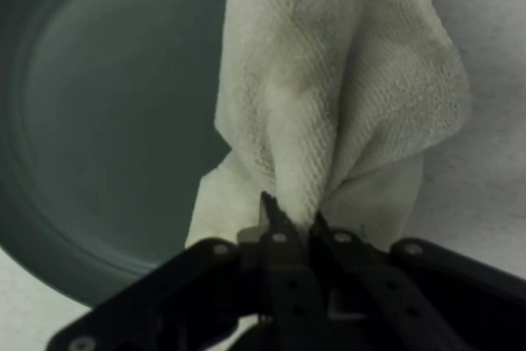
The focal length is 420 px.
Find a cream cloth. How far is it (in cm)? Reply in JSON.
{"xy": [290, 78], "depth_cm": 15.3}
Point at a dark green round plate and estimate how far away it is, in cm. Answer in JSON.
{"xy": [106, 111], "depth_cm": 25.0}
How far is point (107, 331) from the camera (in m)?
0.089
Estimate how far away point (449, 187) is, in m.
0.248
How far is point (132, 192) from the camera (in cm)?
27.2
